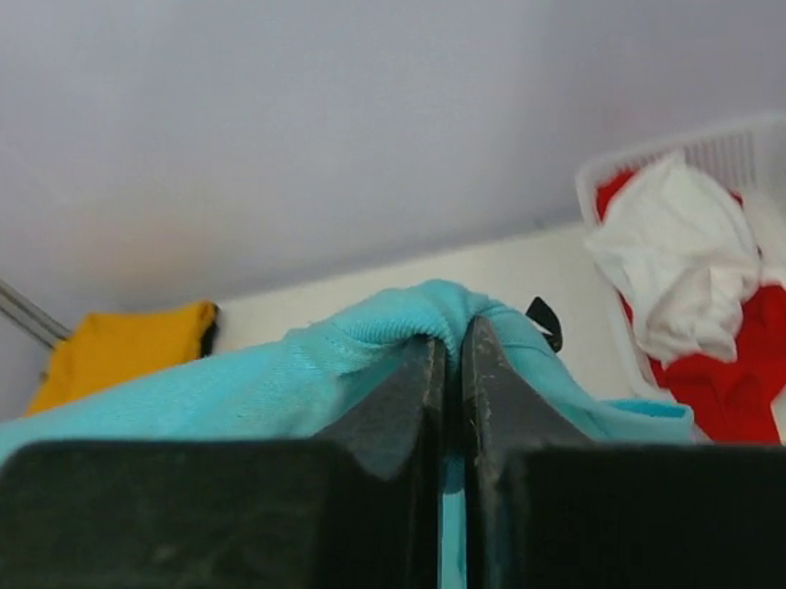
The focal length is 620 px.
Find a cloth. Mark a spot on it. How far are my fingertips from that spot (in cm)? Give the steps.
Where the fingertips would meet: pixel (455, 328), depth ≈ 14.9 cm
Cloth: pixel (121, 346), depth ≈ 88.1 cm
Forward = object depth - fingertip depth = 88.1 - 14.9 = 73.2 cm
Right of the fingertips ≈ -48.2 cm
Down from the fingertips ≈ 11.6 cm
Total distance = sqrt(forward^2 + right^2 + down^2) = sqrt(73.2^2 + (-48.2)^2 + 11.6^2) = 88.4 cm
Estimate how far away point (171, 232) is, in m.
0.88
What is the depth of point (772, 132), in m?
0.72
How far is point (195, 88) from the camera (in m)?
0.71
